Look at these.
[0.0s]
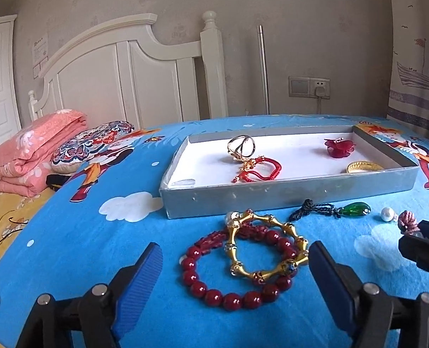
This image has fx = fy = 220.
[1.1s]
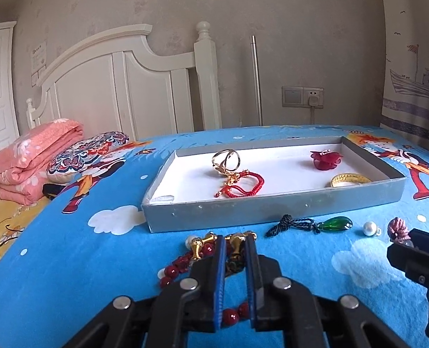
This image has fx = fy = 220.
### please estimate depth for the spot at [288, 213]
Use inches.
7.6 in

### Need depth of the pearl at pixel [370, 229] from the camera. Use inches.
6.0 in

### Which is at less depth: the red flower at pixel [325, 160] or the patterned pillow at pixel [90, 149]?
the red flower

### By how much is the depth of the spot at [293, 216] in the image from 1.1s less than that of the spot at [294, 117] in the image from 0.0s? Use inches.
12.4 in

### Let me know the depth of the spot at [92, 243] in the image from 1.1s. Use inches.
7.9 in

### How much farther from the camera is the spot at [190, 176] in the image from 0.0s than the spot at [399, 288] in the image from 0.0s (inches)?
7.0 in

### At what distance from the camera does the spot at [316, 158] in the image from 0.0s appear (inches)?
11.1 in

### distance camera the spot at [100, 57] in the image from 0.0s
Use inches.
35.8 in

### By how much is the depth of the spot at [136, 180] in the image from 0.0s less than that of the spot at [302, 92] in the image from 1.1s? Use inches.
19.7 in

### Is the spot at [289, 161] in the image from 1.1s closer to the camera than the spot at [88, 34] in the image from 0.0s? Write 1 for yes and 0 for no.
1

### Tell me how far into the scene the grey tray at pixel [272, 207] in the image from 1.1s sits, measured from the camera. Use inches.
7.5 in

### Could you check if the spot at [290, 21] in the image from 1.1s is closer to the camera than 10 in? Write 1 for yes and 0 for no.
0

